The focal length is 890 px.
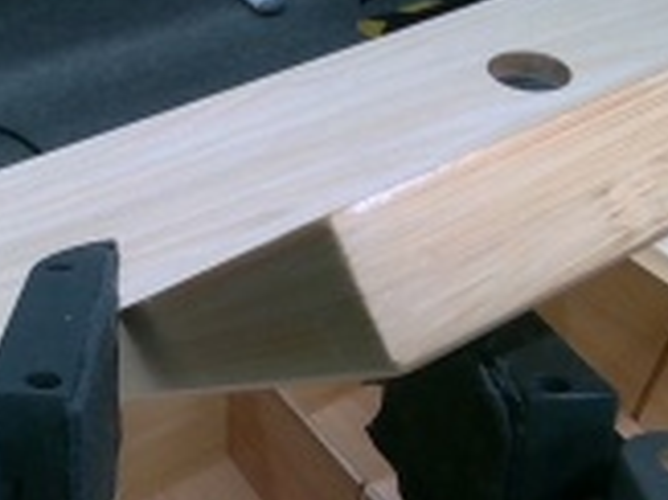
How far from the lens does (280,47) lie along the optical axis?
1915 millimetres

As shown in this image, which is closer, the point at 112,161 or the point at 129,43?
the point at 112,161

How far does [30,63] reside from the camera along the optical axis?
181.1 cm

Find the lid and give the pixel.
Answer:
[624,170]

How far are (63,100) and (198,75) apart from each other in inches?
10.98

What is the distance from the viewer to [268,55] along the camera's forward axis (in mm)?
1881

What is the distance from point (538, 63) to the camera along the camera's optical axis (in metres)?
0.59

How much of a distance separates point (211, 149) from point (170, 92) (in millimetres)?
1304

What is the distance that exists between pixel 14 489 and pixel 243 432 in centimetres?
24.9

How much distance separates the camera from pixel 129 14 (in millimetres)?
1998

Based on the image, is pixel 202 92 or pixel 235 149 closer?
pixel 235 149

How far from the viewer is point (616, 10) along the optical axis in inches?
25.70

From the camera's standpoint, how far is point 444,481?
0.09 meters

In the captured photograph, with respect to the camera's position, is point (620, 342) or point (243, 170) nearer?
point (620, 342)

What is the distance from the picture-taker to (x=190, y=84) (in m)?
1.78

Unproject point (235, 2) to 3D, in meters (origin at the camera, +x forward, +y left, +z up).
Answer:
(2.063, 0.233, 0.573)

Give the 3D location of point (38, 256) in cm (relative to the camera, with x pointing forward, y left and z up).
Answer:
(42.2, 14.6, -0.3)

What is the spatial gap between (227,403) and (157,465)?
3.4 centimetres
